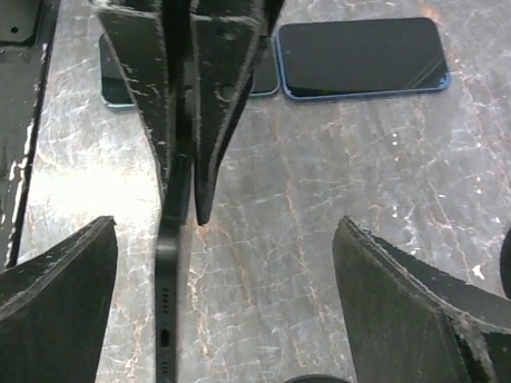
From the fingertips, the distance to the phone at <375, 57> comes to 32 centimeters.
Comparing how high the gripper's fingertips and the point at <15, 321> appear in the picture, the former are higher.
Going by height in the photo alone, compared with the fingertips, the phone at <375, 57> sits higher.
